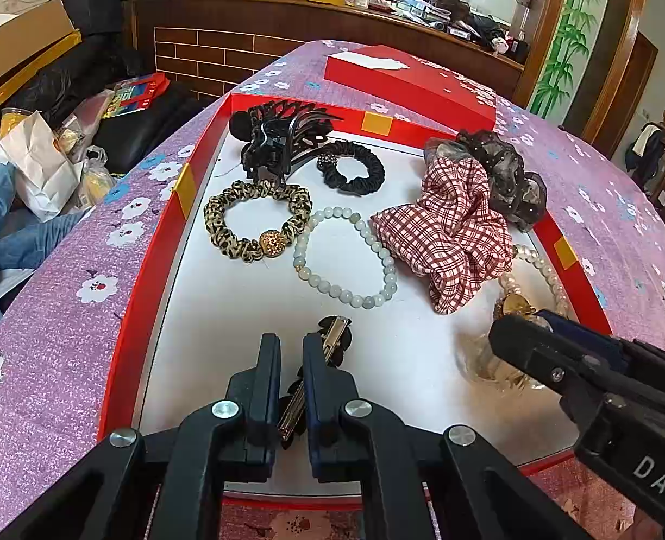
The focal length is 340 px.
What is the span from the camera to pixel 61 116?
1.802 ft

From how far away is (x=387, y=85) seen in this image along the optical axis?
0.380 meters

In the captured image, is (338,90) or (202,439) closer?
(202,439)

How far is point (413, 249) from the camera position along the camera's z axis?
160 mm

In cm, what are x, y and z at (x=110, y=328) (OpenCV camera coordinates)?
(-10.0, 2.8, 12.6)

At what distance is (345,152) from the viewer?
24.3cm

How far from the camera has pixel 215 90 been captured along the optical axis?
859mm

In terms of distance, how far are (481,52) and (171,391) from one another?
0.895 metres

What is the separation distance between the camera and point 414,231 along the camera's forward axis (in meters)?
0.163

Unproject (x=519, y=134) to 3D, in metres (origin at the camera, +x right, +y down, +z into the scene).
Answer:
(0.315, -0.216, 0.457)

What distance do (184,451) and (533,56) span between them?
98.1cm

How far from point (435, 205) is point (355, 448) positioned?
14.3 centimetres

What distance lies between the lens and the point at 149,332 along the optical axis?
4.79 inches

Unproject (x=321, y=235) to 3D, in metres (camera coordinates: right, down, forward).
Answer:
(-0.006, -0.019, 0.185)

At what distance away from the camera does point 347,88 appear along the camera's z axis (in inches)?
15.63

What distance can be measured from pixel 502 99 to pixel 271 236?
674 mm

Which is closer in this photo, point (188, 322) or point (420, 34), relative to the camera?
point (188, 322)

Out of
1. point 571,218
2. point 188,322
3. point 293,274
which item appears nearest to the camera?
point 188,322

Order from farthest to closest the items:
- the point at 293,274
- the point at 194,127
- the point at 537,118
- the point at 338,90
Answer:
the point at 537,118, the point at 338,90, the point at 194,127, the point at 293,274

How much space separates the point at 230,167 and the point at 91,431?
0.591ft

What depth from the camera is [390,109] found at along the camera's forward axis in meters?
0.372

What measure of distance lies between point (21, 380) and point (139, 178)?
156mm

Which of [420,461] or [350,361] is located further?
[350,361]
